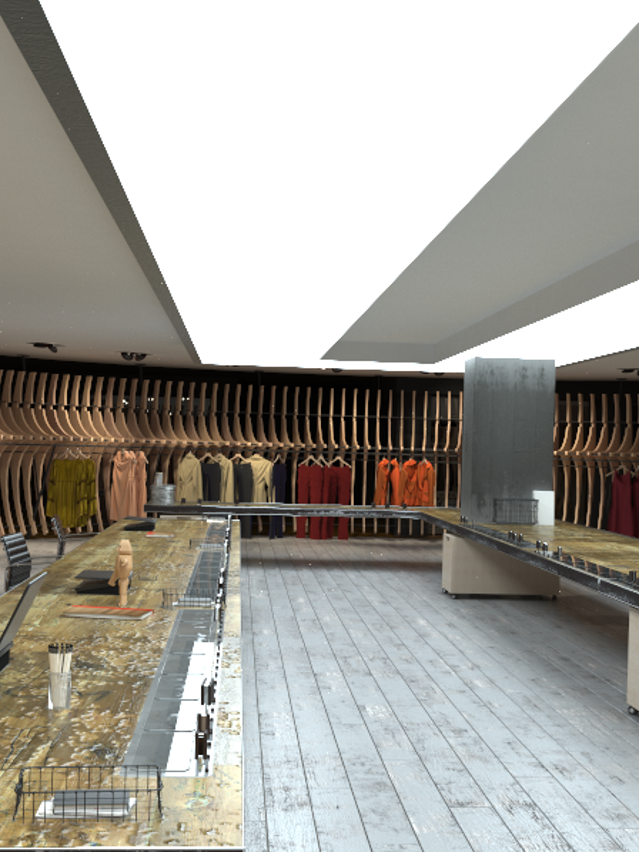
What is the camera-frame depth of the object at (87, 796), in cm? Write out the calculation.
Opposite edges: (14, 792), (161, 792)
True size across the line of sight ≈ 30.8 cm
Size in the image = 161 - 14 = 147 px
Focal length ≈ 1260 px
Depth = focal length · true size / size in the image = 1260 · 30.8 / 147 = 264.0 cm
